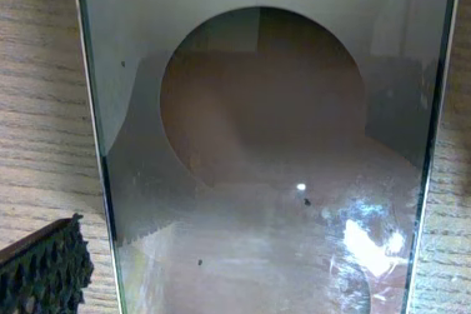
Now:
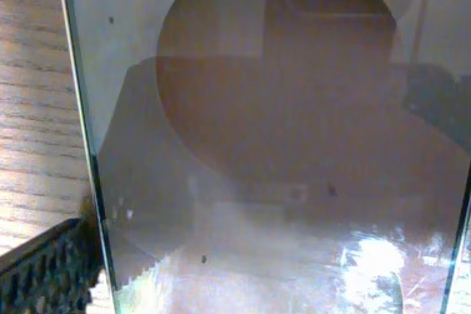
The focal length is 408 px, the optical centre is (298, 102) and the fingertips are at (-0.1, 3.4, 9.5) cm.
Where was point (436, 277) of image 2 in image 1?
[398, 273]
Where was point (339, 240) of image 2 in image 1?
[314, 244]
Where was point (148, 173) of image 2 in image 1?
[152, 170]
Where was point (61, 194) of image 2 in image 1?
[75, 188]
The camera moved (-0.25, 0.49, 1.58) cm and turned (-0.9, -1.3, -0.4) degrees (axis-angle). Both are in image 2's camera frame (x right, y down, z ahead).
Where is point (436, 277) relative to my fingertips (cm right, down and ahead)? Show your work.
Match in image 1: (398, 273)
Lens distortion: small
With the camera's turn undone = (398, 273) rotated by (0.9, 1.3, 0.4) degrees = (406, 267)
Shift in x = 406 - 436 = -30 px
Pixels from centre = 406 - 298 = 108 px
Depth = (focal length * move right - pixels from centre * move ahead) / shift = (408 * (-0.25) - 108 * 1.58) / (-30) = (-102 - 170.64) / (-30) = -272.64 / (-30) = 9.1 cm
Right of the camera = (x - centre x) * depth / focal length = (436 - 298) * 9.1 / 408 = 3.1 cm
Down from the camera = (y - centre y) * depth / focal length = (277 - 102) * 9.1 / 408 = 3.9 cm
Offset = (right, down, depth) - fingertips = (3.1, 3.9, 9.1) - (-0.1, 3.4, 9.5) = (3.2, 0.5, -0.4) cm
If I closed now, would that point be between the fingertips? maybe
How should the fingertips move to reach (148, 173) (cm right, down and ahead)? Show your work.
Match in image 1: (152, 170)
Lens distortion: too large to triangulate
Depth ≈ 8.8 cm
Right of the camera = (x - centre x) * depth / focal length = (148 - 298) * 8.8 / 408 = -3.2 cm
Down from the camera = (y - centre y) * depth / focal length = (173 - 102) * 8.8 / 408 = 1.5 cm
Offset = (right, down, depth) - fingertips = (-3.2, 1.5, 8.8) - (-0.1, 3.4, 9.5) = (-3.1, -1.9, -0.7) cm
If I closed now, would that point be between the fingertips? no
